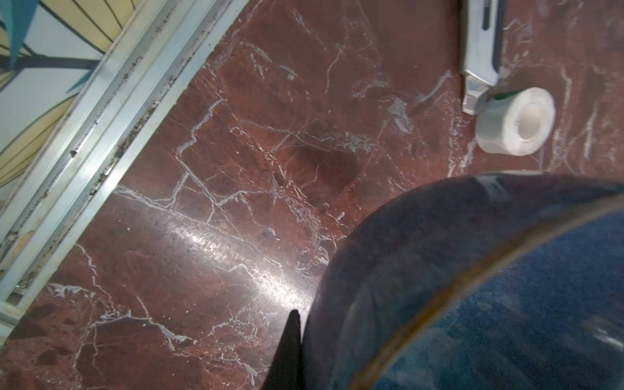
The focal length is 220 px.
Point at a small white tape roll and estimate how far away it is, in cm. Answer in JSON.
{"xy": [516, 119], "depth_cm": 18.8}
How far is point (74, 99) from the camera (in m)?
0.19
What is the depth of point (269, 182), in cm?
18.7
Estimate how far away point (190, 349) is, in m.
0.21
